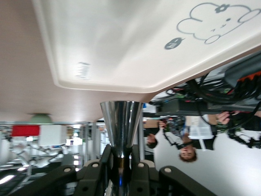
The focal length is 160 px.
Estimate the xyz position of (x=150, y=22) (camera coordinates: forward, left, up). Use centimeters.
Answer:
(15.2, -1.7, 7.5)

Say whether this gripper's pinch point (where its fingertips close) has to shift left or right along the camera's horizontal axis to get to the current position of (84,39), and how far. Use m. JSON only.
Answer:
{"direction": "left", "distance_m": 0.043}

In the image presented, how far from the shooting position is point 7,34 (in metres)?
0.168

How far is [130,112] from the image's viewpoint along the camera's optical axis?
135 millimetres

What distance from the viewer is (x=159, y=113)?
0.605 metres

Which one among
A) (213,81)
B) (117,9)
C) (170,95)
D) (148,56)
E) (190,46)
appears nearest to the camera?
(117,9)

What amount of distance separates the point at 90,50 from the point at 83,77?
0.110 meters

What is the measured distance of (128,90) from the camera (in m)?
0.387

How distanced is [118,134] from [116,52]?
120mm

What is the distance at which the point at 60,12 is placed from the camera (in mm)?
133

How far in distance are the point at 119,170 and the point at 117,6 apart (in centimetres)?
13.8

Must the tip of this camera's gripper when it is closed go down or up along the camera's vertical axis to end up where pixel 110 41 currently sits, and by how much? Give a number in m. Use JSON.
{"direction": "up", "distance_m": 0.130}

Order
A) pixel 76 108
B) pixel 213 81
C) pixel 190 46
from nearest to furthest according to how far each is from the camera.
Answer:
pixel 190 46 < pixel 213 81 < pixel 76 108

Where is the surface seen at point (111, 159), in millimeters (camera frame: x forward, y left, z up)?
(144, 18, -54)

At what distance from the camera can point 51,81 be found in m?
0.327

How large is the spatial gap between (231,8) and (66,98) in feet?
1.503

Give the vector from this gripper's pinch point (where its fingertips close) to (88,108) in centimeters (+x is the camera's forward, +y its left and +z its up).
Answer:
(58.9, 19.7, 1.9)

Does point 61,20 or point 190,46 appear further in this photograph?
point 190,46

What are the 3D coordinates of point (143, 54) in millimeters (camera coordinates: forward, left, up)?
(218, -16, 62)

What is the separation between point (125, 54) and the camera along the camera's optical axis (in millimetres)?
215

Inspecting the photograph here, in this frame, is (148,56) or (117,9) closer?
(117,9)

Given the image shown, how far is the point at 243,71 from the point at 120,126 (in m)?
0.264

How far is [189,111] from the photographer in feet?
1.769

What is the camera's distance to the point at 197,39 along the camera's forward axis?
184 millimetres

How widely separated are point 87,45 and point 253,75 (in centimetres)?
27.5

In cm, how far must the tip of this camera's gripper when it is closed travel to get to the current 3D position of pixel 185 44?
15.5

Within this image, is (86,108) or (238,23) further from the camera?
(86,108)
